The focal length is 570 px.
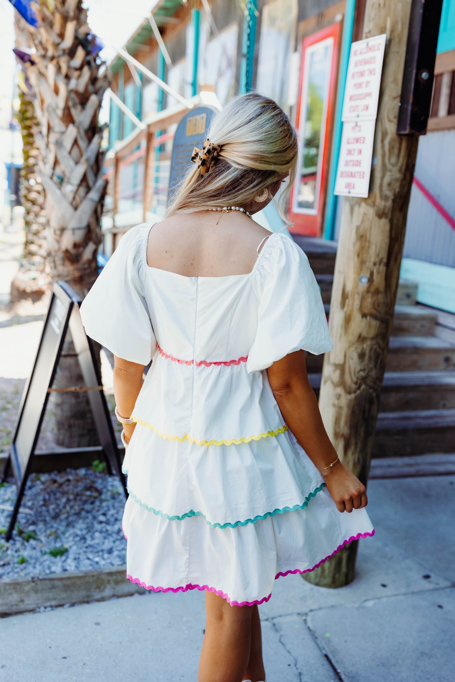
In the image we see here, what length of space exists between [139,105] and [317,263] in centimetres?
1097

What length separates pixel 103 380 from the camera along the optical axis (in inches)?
209

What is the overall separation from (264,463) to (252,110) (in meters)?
0.87

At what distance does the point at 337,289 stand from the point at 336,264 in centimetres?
11

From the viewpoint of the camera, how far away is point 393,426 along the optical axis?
3.94 metres

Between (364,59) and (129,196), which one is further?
(129,196)

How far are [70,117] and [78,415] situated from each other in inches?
69.9

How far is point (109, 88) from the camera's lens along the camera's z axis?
360 cm

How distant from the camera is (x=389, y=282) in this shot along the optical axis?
2.32 meters

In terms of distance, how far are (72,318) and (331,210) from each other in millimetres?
4037

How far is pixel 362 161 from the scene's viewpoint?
223 cm

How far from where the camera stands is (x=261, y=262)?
134 centimetres

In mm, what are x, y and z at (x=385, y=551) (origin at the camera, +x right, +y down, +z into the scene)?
(805, 1073, 2898)

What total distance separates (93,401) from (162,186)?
4.97 m

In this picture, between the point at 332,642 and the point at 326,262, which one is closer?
the point at 332,642

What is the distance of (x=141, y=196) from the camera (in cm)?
1099

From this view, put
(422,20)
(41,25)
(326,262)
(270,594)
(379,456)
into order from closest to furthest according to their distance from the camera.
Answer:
(270,594) < (422,20) < (41,25) < (379,456) < (326,262)

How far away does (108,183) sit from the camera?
3.42 m

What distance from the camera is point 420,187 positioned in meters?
4.77

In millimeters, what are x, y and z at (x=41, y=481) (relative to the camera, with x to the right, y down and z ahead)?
(-1066, 805, 3271)

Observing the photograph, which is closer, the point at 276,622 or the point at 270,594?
the point at 270,594

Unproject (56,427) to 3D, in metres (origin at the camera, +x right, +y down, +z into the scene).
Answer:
(-1.09, 0.55, 3.63)

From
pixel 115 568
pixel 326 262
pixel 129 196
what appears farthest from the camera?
pixel 129 196
